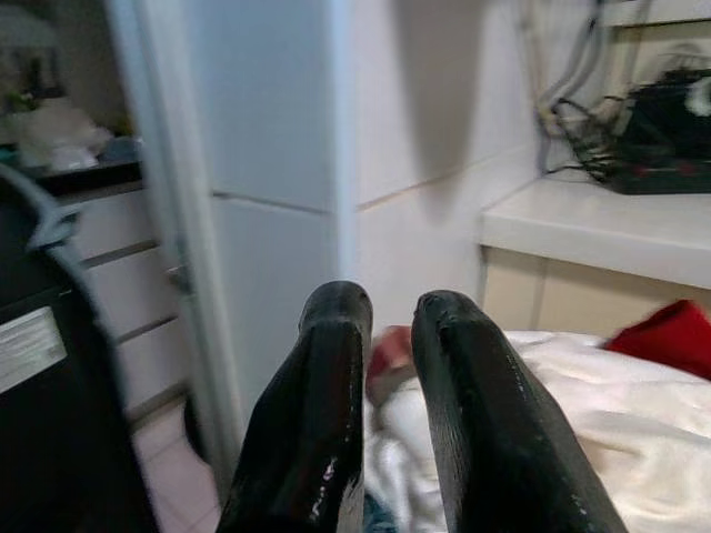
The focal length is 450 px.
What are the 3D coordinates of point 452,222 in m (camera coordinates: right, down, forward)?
(0.090, -0.035, 0.413)

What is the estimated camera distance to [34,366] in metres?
0.340

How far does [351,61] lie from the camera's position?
24.7 cm

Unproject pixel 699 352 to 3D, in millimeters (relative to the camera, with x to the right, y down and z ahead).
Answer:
(204, 55, 264)

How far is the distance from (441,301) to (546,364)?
22.3 cm

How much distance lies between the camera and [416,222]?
353 mm

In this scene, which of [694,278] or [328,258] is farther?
[694,278]

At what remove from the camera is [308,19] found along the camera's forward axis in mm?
247

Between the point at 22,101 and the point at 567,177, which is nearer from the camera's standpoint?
the point at 567,177

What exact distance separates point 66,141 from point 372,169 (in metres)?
0.914

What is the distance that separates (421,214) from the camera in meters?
0.359

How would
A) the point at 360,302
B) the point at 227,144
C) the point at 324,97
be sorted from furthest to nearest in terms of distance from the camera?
the point at 227,144, the point at 324,97, the point at 360,302

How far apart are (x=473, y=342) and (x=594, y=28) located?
0.704 m

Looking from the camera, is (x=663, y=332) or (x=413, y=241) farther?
(x=413, y=241)

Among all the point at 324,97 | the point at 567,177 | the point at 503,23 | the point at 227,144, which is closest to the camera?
the point at 324,97

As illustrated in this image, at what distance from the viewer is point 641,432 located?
9.13 inches

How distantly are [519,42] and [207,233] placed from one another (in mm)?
348

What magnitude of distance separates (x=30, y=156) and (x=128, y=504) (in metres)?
0.782

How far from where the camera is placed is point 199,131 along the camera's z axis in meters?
0.327

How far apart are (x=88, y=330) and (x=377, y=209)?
0.267 metres

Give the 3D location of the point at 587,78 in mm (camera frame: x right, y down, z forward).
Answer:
(325, -255, 626)

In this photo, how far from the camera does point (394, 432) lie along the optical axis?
0.241m

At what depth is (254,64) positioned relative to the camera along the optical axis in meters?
0.278
